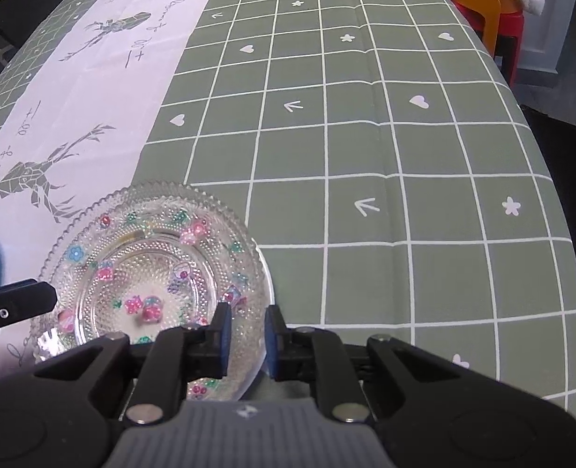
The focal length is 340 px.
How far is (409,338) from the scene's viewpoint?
0.572 feet

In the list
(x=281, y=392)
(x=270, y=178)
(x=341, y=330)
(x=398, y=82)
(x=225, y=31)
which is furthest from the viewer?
(x=225, y=31)

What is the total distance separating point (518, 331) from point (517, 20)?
38.24 inches

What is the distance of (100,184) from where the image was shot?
26.3 cm

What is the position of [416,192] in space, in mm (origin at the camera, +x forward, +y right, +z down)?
(213, 83, -26)

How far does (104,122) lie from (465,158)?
32.3 cm

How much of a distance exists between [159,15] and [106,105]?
0.652ft

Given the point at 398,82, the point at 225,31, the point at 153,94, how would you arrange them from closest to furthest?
1. the point at 398,82
2. the point at 153,94
3. the point at 225,31

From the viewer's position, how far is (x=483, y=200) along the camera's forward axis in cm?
20.2

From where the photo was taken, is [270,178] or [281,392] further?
[270,178]

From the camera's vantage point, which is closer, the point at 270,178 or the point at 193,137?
the point at 270,178

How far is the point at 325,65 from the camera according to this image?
0.28 m

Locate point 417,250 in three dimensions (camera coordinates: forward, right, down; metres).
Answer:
(0.196, 0.076, 0.010)

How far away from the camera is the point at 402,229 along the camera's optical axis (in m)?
0.20

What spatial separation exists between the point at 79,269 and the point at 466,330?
225 mm

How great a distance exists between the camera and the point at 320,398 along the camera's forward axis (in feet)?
0.20

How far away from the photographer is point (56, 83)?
1.246 feet

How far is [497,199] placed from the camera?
20.1 centimetres

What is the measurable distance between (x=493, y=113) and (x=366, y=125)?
0.11 metres

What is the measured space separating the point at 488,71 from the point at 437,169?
0.13 m

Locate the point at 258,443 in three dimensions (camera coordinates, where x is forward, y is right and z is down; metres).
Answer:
(0.050, -0.004, 0.034)

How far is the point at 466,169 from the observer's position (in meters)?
0.21
